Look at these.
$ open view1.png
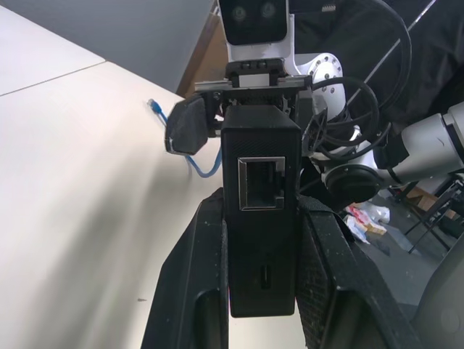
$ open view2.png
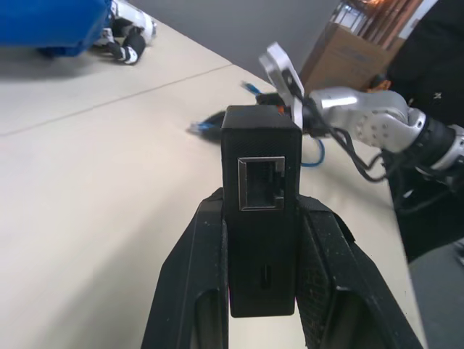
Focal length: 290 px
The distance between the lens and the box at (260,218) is seven centimetres.
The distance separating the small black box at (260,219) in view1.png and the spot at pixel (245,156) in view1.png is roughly two centimetres.
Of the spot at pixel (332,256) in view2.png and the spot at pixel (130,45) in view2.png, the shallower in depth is the spot at pixel (332,256) in view2.png.
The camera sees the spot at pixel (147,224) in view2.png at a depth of twenty-one centimetres.
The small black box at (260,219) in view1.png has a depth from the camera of eight centimetres.
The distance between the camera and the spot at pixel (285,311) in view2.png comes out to eight centimetres.
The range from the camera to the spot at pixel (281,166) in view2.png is seven centimetres.
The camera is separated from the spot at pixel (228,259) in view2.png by eight centimetres.
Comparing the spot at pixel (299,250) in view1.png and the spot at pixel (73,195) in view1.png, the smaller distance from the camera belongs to the spot at pixel (299,250) in view1.png.
